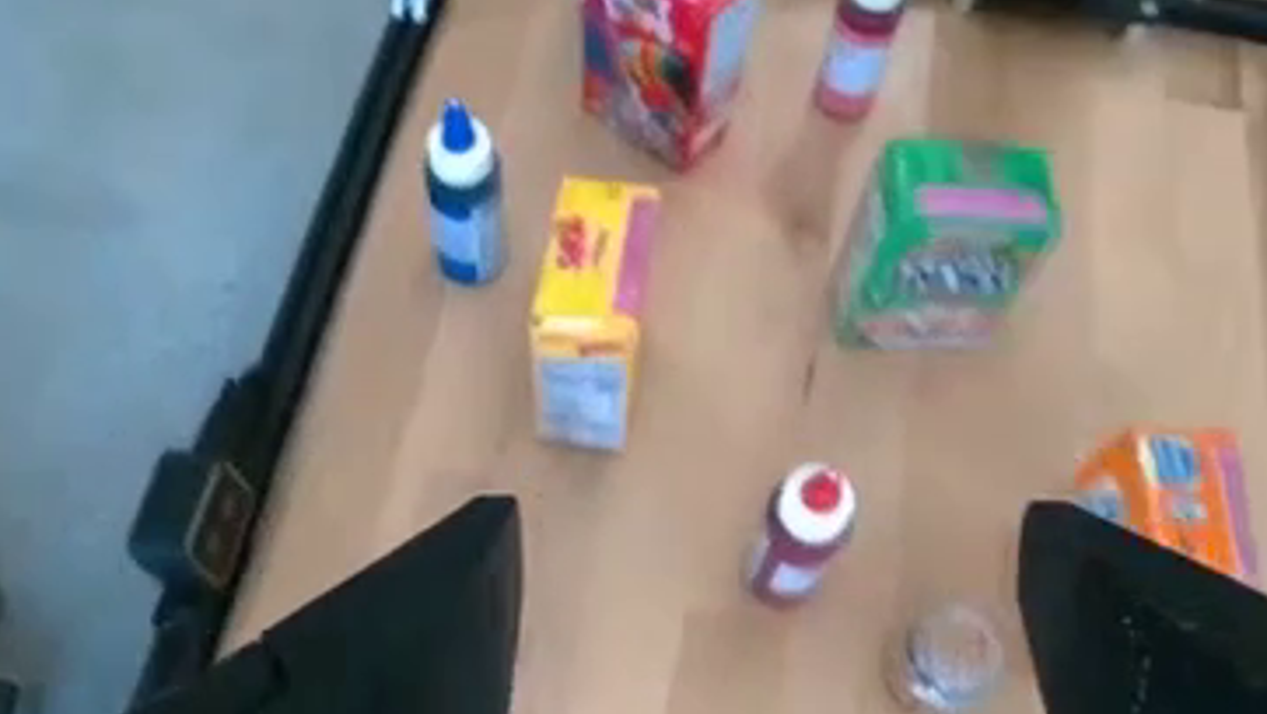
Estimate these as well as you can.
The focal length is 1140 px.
Would the orange carton at (1160, 481) be cut away before the middle if you cropped the photo bit by bit from its left side?
No.
Would pulling the orange carton at (1160, 481) to the right bring it closer to the centre of the photo?
No.
